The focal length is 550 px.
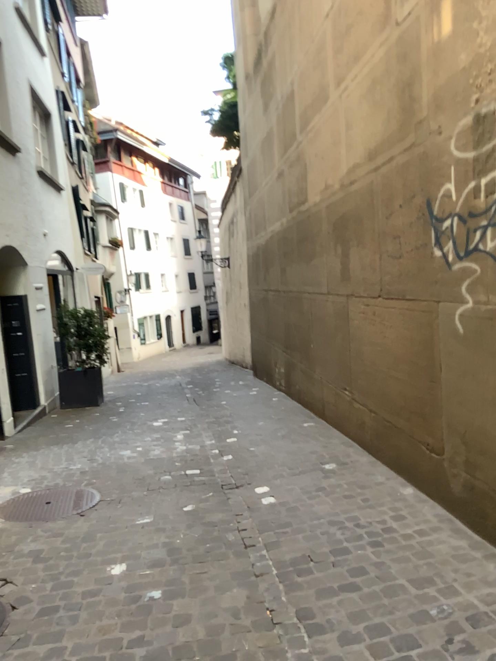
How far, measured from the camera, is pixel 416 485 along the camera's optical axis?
3.54 m

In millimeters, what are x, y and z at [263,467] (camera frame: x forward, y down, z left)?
(4332, 1133, -131)

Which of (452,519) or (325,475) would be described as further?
(325,475)

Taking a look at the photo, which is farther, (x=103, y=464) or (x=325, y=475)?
(x=103, y=464)

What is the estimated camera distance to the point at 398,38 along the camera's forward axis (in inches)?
131

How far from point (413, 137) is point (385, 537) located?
224 centimetres

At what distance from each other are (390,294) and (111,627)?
102 inches

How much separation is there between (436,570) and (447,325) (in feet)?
4.11

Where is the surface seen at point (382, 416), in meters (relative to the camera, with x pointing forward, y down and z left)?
(4.12, 0.69, -1.01)

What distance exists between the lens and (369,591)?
7.83ft

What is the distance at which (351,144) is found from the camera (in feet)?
14.4

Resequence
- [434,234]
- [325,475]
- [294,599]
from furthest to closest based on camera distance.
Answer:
[325,475]
[434,234]
[294,599]

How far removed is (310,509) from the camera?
338 centimetres

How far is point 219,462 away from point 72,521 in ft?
4.62

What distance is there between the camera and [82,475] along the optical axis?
453 centimetres

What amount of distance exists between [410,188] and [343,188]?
1.41 metres

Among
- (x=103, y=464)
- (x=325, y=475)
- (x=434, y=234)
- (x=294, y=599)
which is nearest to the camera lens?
(x=294, y=599)

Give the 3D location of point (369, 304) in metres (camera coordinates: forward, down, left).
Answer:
(4.24, -0.14, -0.94)

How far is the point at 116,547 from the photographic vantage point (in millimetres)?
3047

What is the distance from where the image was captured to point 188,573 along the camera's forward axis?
2.69m

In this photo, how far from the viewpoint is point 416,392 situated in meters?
3.47

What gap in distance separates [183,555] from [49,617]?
732 mm
